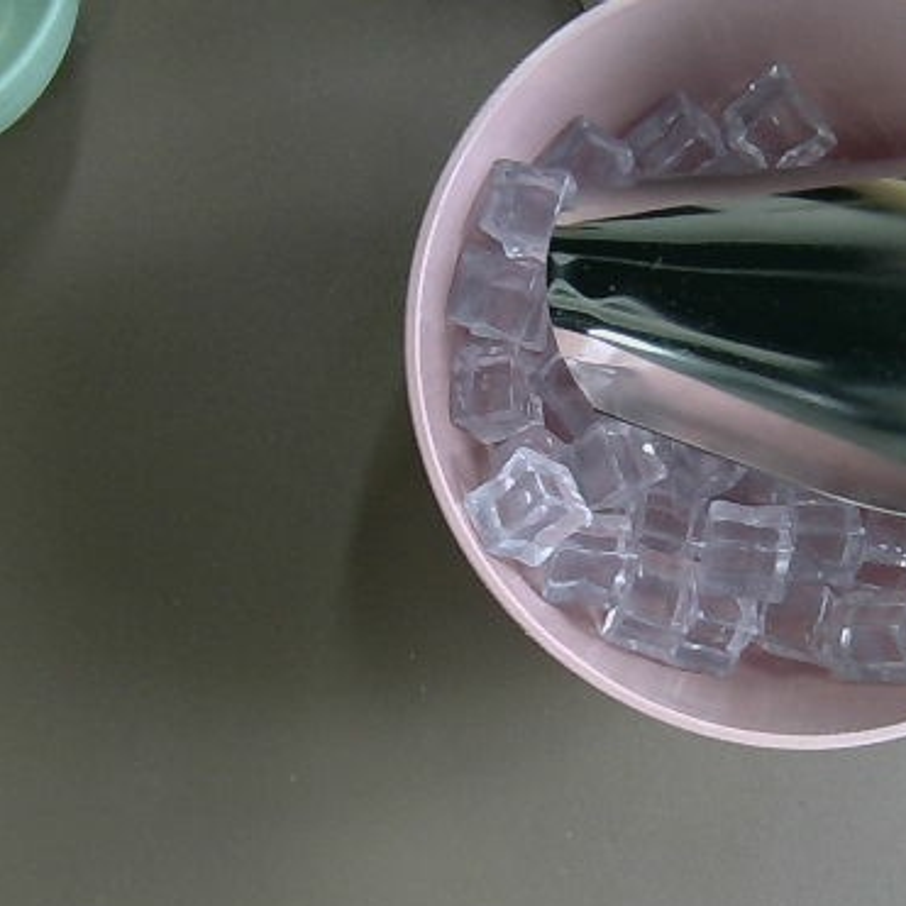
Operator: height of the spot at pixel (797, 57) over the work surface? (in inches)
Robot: 2.7 in.
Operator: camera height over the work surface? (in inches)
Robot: 14.5 in.
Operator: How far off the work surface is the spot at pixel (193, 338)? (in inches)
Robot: 0.0 in.
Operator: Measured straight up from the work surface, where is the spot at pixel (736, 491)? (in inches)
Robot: 2.2 in.
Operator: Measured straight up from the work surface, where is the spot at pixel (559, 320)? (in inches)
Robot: 3.2 in.
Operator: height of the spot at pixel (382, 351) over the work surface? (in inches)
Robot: 0.0 in.
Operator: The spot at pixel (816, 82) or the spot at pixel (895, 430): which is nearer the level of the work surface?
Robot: The spot at pixel (816, 82).
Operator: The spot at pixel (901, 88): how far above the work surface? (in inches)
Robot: 2.9 in.
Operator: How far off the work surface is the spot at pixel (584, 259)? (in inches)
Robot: 3.4 in.
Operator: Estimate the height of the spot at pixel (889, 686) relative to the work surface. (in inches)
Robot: 2.7 in.
